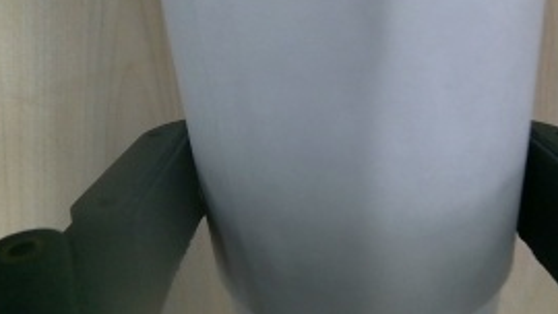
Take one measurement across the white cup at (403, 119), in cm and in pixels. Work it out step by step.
Physical size ≈ 5.5 cm
Endpoints: (189, 119), (528, 119)
Apparent size = 528 − 189 = 339 px
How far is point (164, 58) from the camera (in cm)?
20.1
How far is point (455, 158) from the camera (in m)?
0.065
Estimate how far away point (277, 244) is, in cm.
7.1
